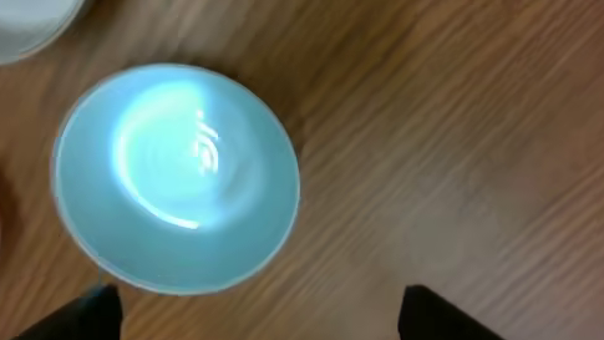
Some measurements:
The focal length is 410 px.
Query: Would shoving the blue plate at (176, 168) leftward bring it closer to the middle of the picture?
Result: no
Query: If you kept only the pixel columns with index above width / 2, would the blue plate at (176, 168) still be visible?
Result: no
